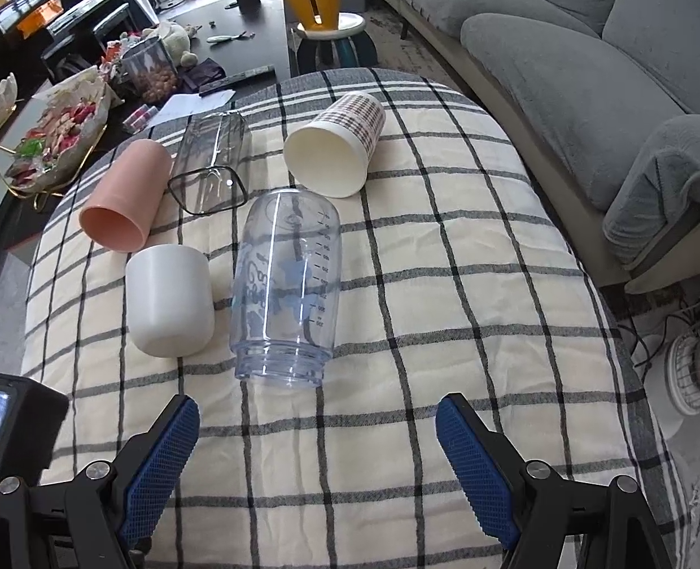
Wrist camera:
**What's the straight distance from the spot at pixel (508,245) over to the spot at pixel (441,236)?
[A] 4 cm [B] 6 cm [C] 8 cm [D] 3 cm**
B

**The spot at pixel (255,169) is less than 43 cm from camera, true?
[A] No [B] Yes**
B

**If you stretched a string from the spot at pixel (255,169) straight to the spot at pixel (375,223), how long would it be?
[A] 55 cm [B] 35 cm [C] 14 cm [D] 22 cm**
C

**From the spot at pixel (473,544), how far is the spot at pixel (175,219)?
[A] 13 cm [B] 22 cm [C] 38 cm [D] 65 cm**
C

